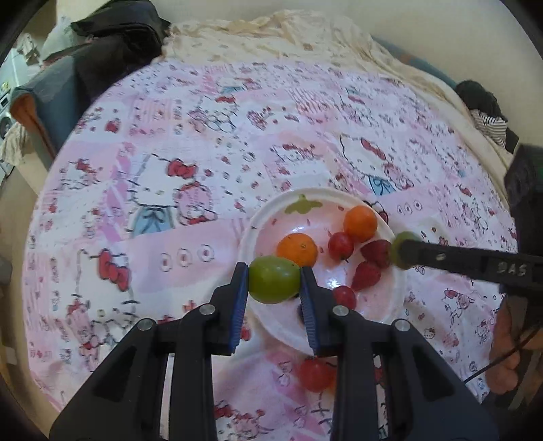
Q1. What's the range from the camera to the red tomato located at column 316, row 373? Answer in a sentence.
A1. The camera is 5.8 inches from the red tomato located at column 316, row 373.

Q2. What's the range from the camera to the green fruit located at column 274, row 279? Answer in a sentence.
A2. The camera is 4.4 inches from the green fruit located at column 274, row 279.

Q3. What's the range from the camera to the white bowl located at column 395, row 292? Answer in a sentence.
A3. The camera is 8.0 inches from the white bowl located at column 395, row 292.

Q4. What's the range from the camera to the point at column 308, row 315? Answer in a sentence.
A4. The camera is 3.3 inches from the point at column 308, row 315.

